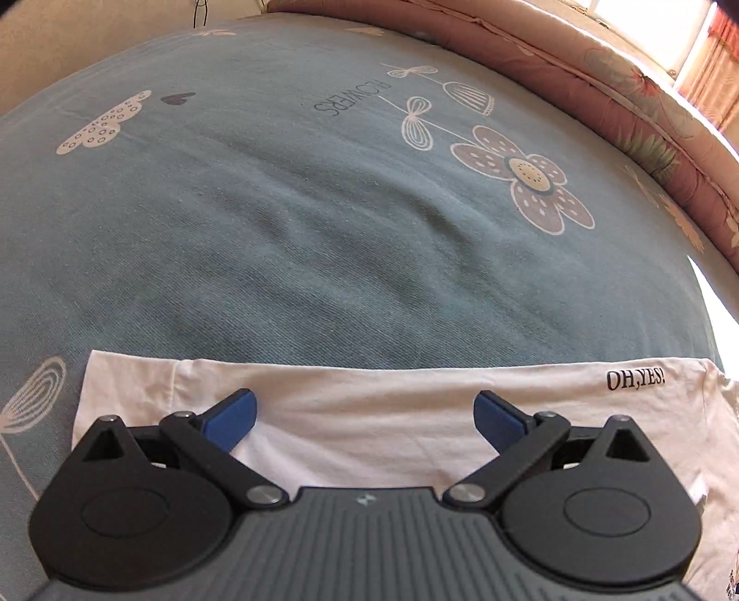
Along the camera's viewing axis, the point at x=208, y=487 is 59 mm out.
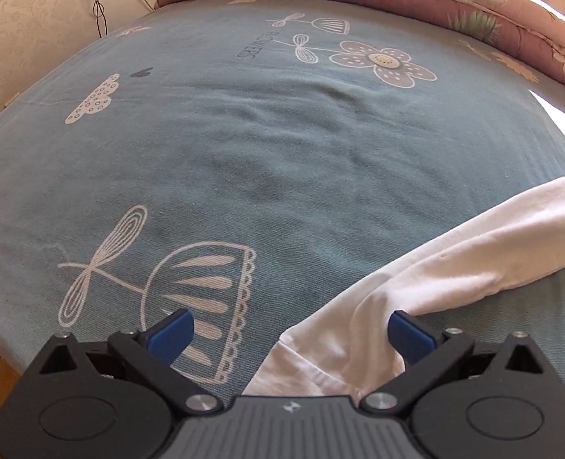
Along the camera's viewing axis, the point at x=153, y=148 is 304 mm out.
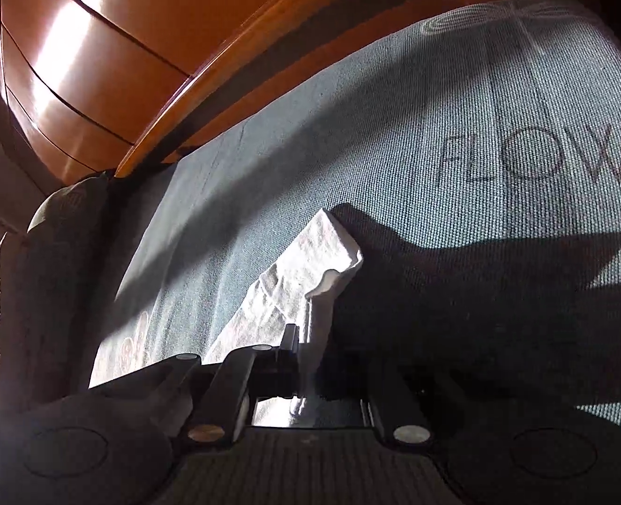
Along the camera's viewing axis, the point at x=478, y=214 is 123 mm out.
